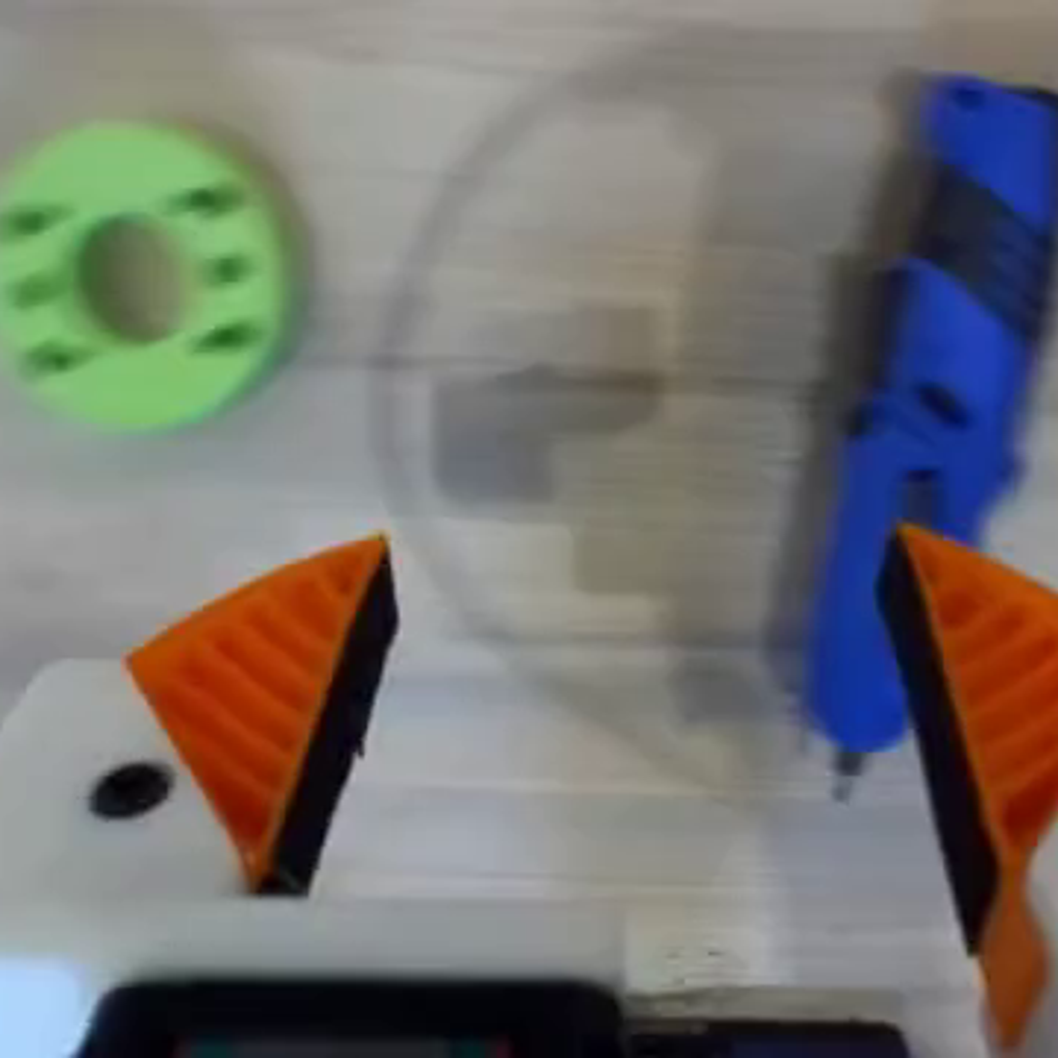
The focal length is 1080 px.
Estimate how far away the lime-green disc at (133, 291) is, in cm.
31.1
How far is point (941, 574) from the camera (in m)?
0.160
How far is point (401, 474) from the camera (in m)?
0.353
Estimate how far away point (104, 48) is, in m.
0.317
